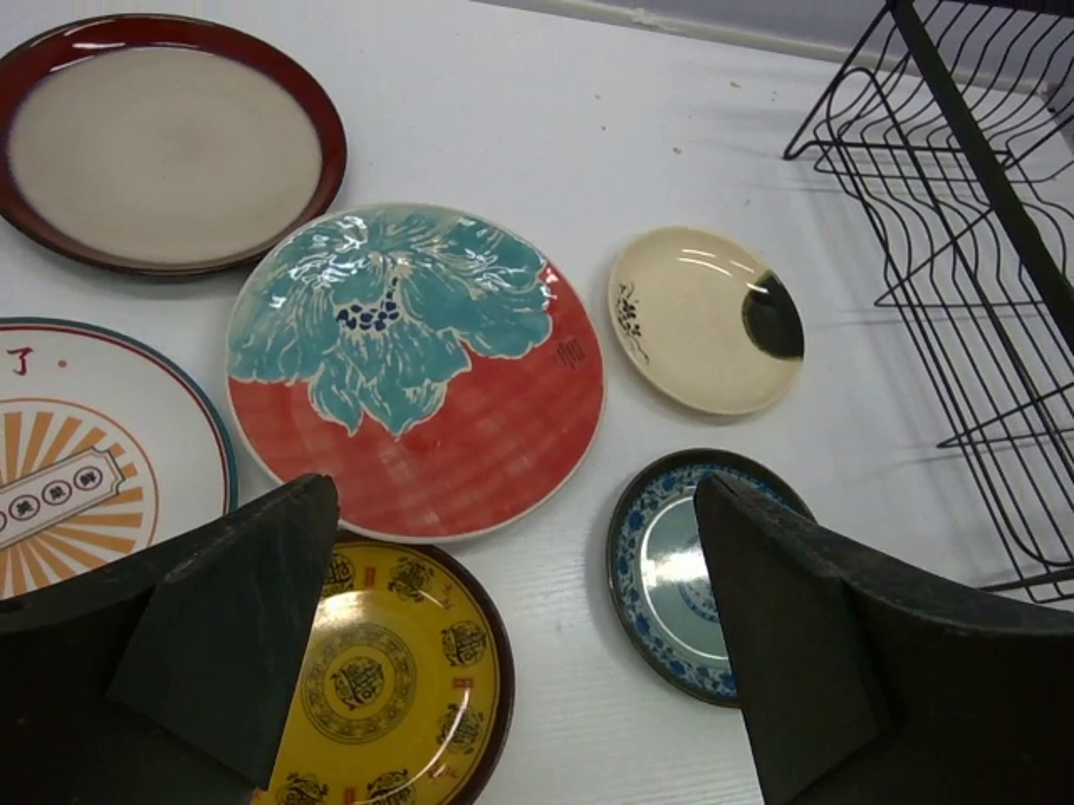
Q1. Which vertical direction in the image is the red-rimmed beige plate at (170, 143) from the yellow plate at (405, 695)? Answer up or down.
A1. up

Q2. If the robot picked up the cream plate at (707, 322) and carried it over to the blue plate at (658, 574), would it move up or down in the image?
A2. down

Q3. From the camera's view, does the blue plate at (658, 574) sit to the right or to the left of the yellow plate at (405, 695)?
A3. right

Q4. On the image's horizontal axis, does the red-rimmed beige plate at (170, 143) fall left or right of the blue plate at (658, 574)?
A4. left

Q5. I need the yellow plate at (405, 695) at the cream plate at (707, 322). Do I move it left or right in the picture?
A5. right

Q6. Imagine the robot picked up the cream plate at (707, 322) and placed it at the yellow plate at (405, 695). Would it have moved the object closer to the camera or farther from the camera?
A6. closer

Q7. Is the cream plate at (707, 322) less wide than 8.6 centimetres? Answer yes or no.
A7. no

